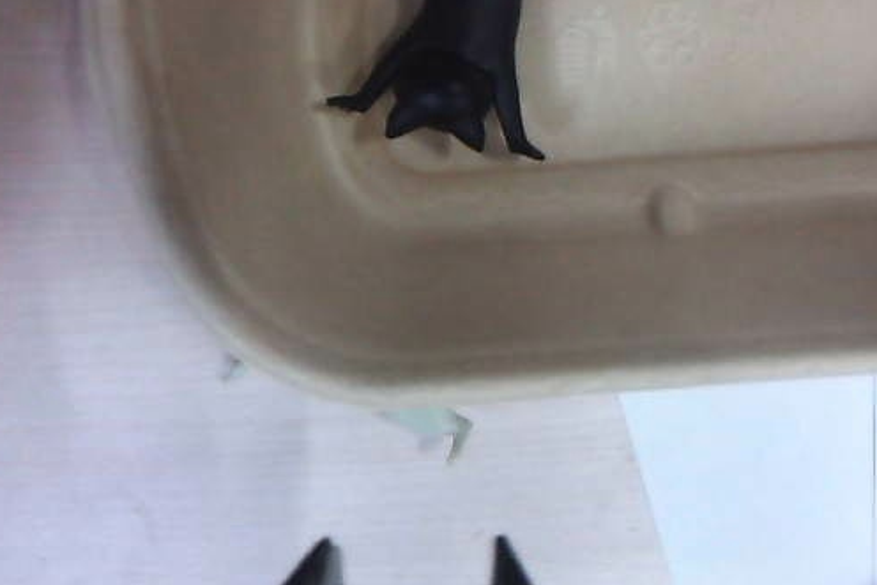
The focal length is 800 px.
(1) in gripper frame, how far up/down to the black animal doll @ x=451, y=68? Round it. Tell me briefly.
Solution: Go 3 cm up.
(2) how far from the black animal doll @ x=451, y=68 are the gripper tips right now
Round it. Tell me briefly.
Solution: It measures 9 cm.
